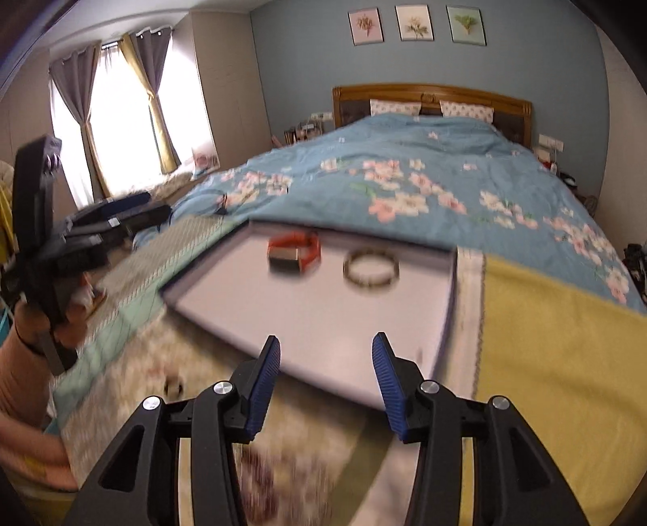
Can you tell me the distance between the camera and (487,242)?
1.337ft

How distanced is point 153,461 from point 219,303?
0.778 ft

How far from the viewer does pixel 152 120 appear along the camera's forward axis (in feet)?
5.281

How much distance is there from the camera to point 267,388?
0.091 metres

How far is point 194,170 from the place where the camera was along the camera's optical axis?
6.968ft

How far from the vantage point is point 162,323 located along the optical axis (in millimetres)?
249

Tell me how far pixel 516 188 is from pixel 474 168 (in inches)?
8.70

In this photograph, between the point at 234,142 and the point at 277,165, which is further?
the point at 234,142

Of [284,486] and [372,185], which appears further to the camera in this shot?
[372,185]

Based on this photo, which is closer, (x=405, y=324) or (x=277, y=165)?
(x=405, y=324)

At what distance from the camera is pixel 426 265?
0.262m

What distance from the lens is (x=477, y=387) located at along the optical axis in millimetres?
154

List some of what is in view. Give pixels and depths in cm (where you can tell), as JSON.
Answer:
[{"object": "yellow cloth", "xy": [558, 364]}, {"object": "orange wristband watch", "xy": [294, 250], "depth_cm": 29.0}, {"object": "mottled green-brown bangle", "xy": [371, 267]}]

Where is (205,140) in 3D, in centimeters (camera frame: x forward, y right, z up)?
(203.5, -122.2, 143.4)

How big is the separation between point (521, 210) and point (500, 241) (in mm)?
301

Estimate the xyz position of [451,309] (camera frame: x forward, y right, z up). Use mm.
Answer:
(184, 103, -24)

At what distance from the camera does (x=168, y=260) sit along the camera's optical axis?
36.1 cm
